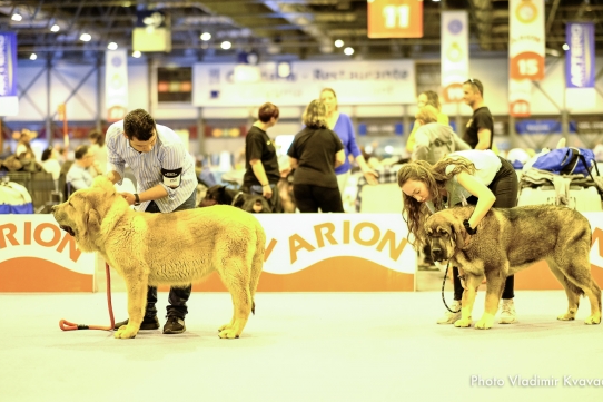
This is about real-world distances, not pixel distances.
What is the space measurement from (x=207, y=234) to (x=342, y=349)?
3.53 feet

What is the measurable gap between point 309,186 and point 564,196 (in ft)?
7.99

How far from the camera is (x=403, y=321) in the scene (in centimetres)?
620

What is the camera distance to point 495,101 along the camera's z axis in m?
32.1

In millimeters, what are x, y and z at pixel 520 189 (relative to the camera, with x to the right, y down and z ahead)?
(2105, -107, 8664)

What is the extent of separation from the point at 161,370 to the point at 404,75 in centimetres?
2742

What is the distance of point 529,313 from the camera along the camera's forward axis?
6542 mm

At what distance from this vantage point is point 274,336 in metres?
5.57

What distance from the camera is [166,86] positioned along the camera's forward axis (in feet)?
109

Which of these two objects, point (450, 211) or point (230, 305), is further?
point (230, 305)

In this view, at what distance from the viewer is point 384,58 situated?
33624mm

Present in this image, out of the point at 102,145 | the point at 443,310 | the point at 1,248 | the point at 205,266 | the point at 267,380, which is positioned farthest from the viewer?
the point at 102,145

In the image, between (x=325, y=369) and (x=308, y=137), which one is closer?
(x=325, y=369)

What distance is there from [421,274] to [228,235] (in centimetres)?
418

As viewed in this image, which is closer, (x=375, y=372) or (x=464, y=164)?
(x=375, y=372)

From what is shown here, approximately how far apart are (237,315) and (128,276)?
699mm

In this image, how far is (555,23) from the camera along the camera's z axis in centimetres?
2911

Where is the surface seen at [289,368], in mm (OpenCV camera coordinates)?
(-59, 837, 4531)

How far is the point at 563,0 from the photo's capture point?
2559 cm

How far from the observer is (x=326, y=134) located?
7.92 meters

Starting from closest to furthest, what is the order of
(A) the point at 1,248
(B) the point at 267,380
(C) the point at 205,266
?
(B) the point at 267,380
(C) the point at 205,266
(A) the point at 1,248

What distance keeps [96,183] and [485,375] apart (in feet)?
8.70

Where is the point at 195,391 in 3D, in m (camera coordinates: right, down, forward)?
(-0.47, 0.84, 3.99)
